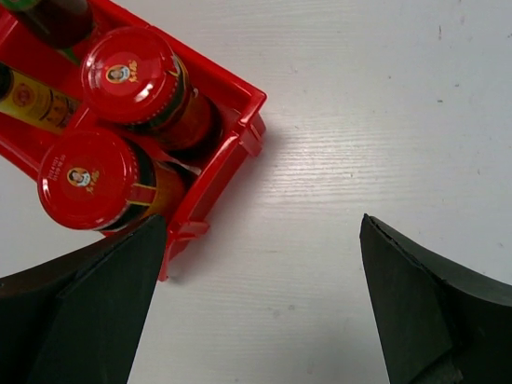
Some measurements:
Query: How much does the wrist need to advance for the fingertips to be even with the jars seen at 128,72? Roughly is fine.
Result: 0.12 meters
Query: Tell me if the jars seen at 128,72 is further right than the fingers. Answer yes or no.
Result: no
